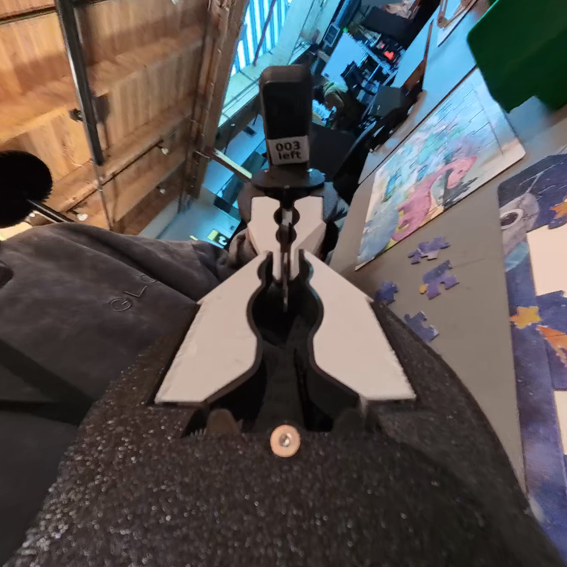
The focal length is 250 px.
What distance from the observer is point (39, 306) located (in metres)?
0.274

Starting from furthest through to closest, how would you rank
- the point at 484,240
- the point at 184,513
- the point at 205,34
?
the point at 205,34 → the point at 484,240 → the point at 184,513

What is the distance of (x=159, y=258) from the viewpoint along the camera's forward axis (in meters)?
0.372

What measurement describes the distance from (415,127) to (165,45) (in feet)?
16.119

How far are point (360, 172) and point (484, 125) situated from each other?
0.763 m

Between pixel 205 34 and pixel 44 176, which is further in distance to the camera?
pixel 205 34

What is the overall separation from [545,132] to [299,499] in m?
0.315

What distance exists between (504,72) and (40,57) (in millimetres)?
3931

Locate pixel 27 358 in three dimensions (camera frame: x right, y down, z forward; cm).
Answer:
(-24.1, 7.1, 24.8)

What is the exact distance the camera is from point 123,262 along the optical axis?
35.6cm

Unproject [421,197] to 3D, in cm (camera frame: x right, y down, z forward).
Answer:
(17.9, -11.1, 32.3)

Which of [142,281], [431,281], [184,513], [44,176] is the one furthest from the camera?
[44,176]

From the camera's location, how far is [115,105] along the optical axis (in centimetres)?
362.6

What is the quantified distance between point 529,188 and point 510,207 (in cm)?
1.7

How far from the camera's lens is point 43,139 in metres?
2.926

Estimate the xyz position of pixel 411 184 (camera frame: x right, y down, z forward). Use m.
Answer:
(0.190, -0.145, 0.369)

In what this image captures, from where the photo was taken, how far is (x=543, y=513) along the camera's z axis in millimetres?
103

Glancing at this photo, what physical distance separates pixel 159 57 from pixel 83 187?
2124 millimetres

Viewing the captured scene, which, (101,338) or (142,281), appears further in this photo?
(142,281)

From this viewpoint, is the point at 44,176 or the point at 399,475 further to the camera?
the point at 44,176

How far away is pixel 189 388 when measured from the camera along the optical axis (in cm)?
6.7

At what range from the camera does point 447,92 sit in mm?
441

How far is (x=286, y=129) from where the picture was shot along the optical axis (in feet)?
0.763
